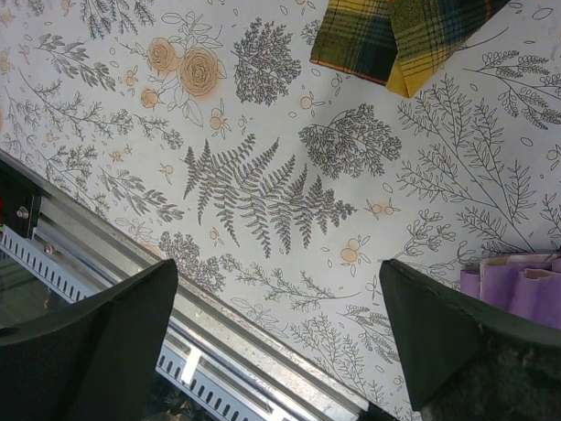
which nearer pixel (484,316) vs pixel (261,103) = pixel (484,316)
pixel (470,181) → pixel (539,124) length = 0.051 m
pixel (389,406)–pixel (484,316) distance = 0.264 m
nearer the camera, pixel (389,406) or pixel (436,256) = pixel (436,256)
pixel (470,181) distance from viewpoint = 0.240 m
